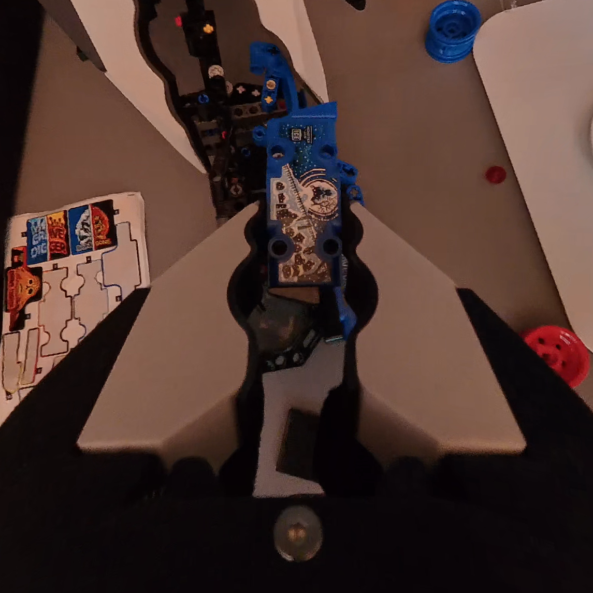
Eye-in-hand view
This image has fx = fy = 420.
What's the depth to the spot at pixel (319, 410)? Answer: 0.240 m.
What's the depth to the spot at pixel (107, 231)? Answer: 0.272 m.
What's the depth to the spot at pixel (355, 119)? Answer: 0.257 m.
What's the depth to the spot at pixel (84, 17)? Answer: 0.164 m.
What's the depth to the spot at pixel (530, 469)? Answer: 0.063 m.
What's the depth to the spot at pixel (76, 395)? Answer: 0.073 m.
